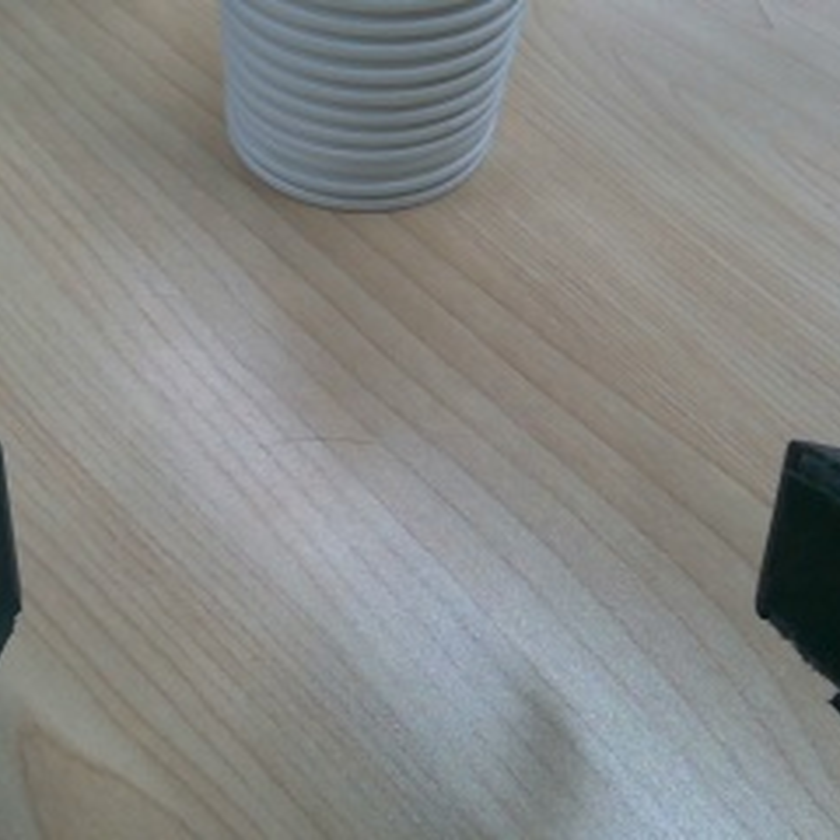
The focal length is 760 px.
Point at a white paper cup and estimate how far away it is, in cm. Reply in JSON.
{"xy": [365, 78], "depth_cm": 16.0}
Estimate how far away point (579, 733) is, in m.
0.130
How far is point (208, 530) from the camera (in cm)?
14.8
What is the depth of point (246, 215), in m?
0.192
